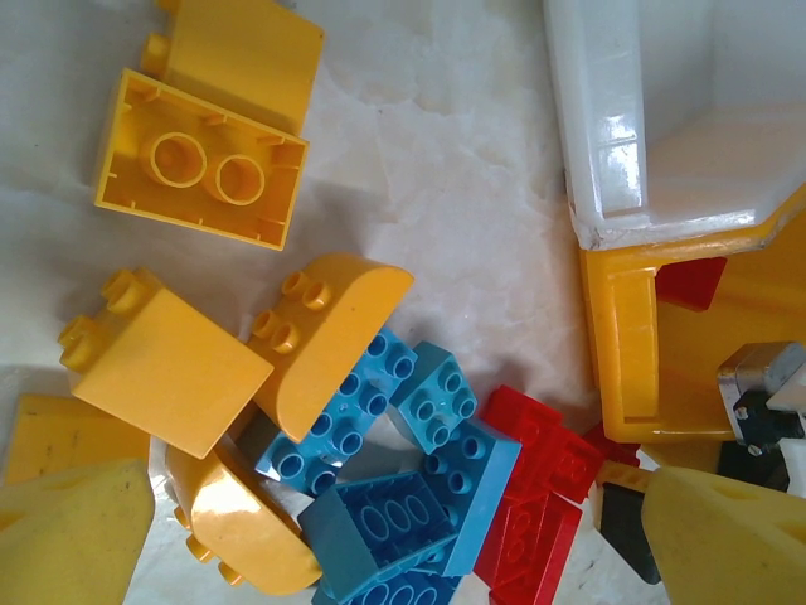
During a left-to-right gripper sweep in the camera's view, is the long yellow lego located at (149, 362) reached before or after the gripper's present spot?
Before

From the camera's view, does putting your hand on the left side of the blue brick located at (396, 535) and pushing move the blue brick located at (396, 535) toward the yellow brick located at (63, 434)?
No

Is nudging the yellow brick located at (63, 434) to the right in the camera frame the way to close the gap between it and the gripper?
Yes

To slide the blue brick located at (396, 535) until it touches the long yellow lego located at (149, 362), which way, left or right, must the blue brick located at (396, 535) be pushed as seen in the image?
Left

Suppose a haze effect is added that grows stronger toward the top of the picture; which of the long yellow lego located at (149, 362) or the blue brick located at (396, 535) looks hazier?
The long yellow lego

